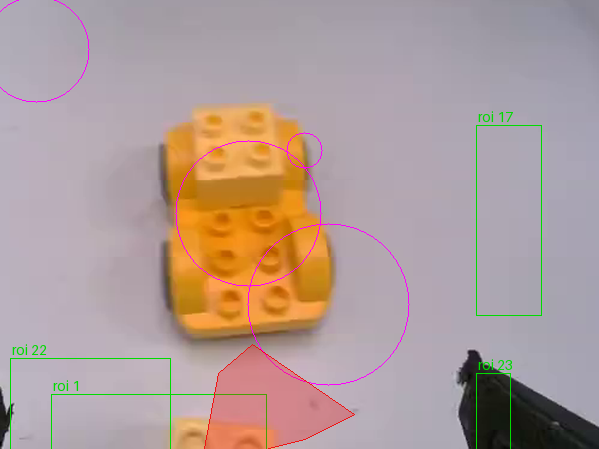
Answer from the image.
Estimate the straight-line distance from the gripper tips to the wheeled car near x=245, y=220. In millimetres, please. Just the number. 90
